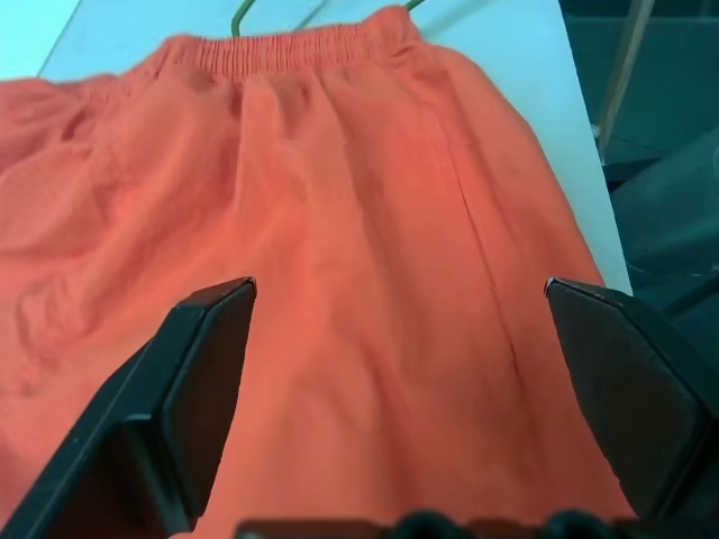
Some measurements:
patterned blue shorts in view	NO
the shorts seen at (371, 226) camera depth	175 mm
